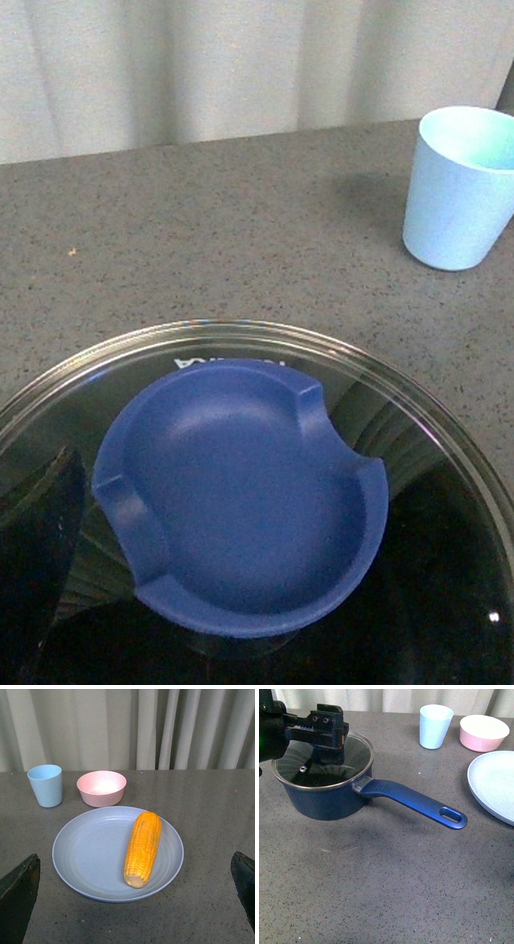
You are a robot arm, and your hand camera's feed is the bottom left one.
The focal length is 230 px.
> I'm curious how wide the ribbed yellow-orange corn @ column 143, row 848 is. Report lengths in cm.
Looks like 4.8cm.
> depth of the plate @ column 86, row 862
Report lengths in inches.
The depth is 15.7in.
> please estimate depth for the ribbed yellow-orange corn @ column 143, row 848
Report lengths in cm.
The camera is 36.6cm from the ribbed yellow-orange corn @ column 143, row 848.
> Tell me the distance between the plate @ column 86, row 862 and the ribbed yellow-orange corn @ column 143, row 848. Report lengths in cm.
I get 10.4cm.
